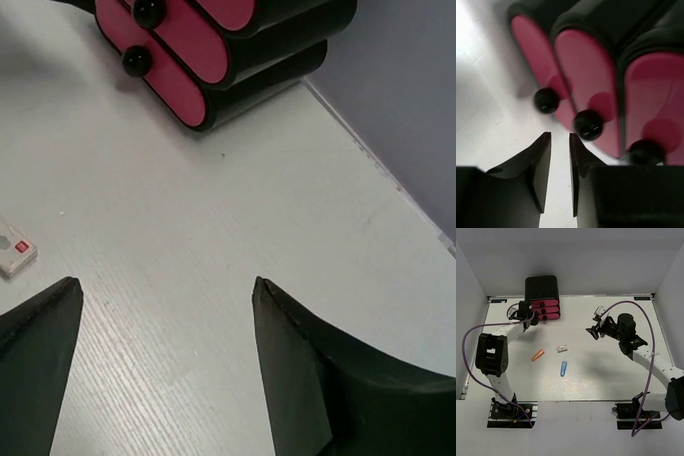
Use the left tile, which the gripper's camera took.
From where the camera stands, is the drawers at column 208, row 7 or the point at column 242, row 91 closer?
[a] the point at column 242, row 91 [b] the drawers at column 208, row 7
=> [b] the drawers at column 208, row 7
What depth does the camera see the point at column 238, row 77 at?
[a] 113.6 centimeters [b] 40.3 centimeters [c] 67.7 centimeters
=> [b] 40.3 centimeters
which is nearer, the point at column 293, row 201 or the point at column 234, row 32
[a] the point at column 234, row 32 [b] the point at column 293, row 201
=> [a] the point at column 234, row 32
